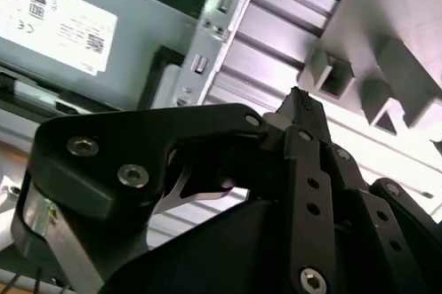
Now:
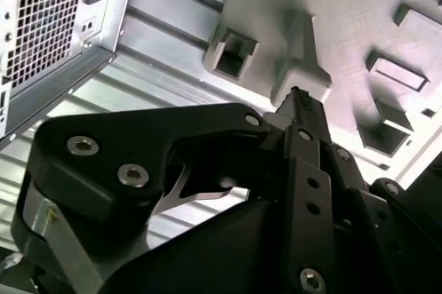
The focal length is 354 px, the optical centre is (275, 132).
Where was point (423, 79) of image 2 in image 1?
out of view
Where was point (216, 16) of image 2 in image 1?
[315, 40]
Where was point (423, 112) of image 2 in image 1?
out of view
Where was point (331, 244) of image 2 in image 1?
on the gripper
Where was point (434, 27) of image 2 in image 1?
out of view
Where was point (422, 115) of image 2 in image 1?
out of view
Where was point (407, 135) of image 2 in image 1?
out of view
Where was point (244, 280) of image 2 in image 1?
on the gripper
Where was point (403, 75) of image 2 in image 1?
out of view
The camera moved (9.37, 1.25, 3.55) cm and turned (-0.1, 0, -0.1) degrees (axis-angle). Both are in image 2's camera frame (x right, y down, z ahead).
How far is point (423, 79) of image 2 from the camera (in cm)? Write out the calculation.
Same point in image 1: out of view, so can't triangulate
Depth by eye ≈ 32.8 cm
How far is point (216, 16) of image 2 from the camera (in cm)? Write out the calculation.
Same point in image 1: (315, 40)
Lens distortion: small
Corrected for the turn = (315, 40) rotated by (0.1, 0, 0.1) degrees = (315, 39)
Parallax in x = 315 - 216 = 99 px
Pixels from centre = 315 - 275 = 40 px
Depth = (focal length × move right - pixels from centre × move ahead) / parallax = (354 × 9.37 - 40 × 3.55) / 99 = (3316.98 - 142) / 99 = 3174.98 / 99 = 32.1 cm
